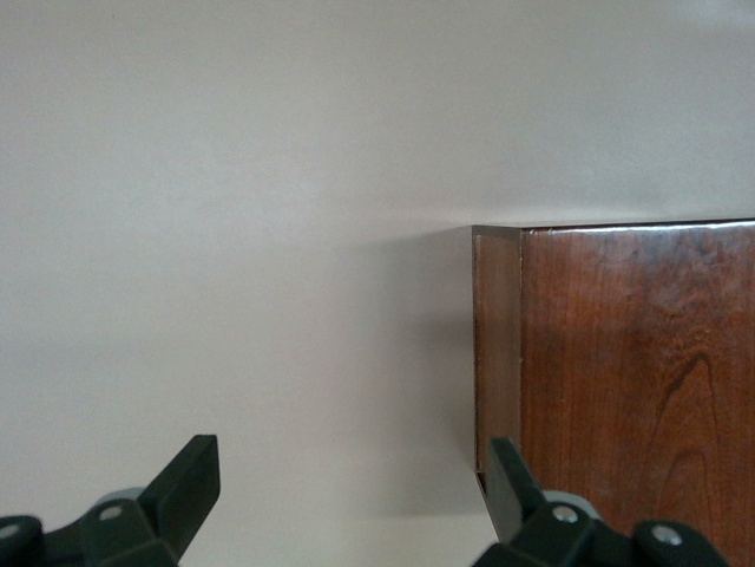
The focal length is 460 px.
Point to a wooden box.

(637, 356)

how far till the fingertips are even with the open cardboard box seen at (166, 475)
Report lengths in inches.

no open cardboard box in this image

